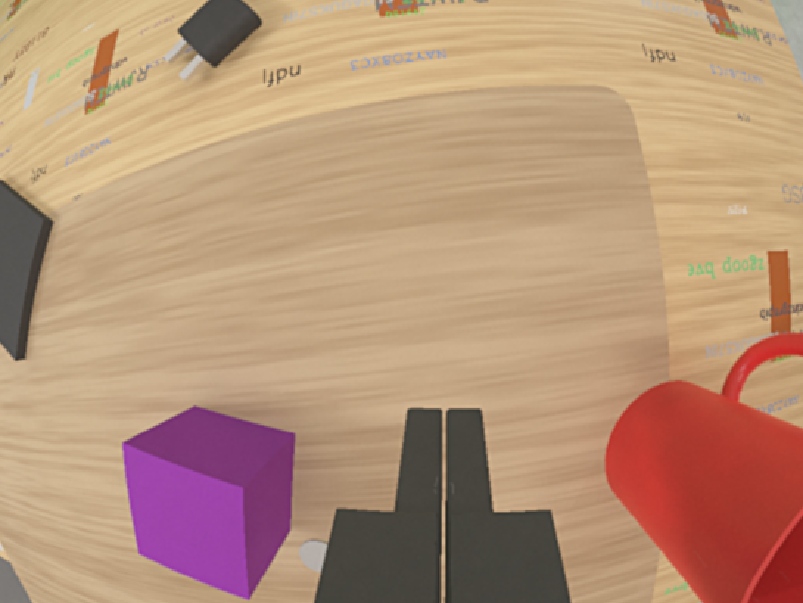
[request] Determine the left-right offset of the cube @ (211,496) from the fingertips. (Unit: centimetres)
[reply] left: 8.5
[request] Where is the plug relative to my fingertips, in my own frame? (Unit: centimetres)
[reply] left: 11.8, then up: 14.3, then forward: 11.1
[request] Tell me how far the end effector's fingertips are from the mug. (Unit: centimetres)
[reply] 9.4
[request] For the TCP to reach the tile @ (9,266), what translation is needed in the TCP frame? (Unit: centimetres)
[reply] left: 29.9, then up: 3.6, then forward: 7.5
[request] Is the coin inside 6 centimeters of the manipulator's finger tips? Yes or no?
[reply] no
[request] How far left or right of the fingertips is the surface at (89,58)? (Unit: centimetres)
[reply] left: 24.7
